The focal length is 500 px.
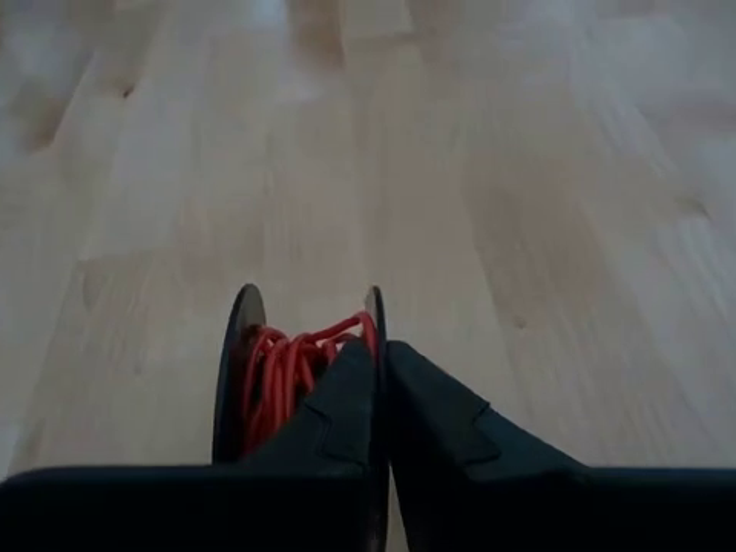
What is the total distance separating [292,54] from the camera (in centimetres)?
29.0

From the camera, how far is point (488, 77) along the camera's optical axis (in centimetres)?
25.6

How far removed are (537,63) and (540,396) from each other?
0.593ft

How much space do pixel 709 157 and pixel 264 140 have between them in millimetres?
193

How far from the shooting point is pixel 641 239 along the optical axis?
18.7cm

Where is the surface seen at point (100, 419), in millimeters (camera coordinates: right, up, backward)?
(-92, -50, -164)

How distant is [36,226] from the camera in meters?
0.226

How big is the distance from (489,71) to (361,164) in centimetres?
9.0

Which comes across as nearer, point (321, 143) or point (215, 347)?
point (215, 347)

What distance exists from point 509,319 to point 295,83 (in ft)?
0.588

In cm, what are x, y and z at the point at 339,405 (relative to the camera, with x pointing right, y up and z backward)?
(-0.4, -1.9, -7.1)

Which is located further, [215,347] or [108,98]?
[108,98]

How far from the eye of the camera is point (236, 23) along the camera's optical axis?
31.9 centimetres

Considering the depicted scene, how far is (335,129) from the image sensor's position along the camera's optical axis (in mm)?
244

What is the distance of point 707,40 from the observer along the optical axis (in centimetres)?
25.5

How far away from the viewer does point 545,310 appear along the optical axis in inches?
6.83

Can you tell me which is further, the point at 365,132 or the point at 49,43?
the point at 49,43
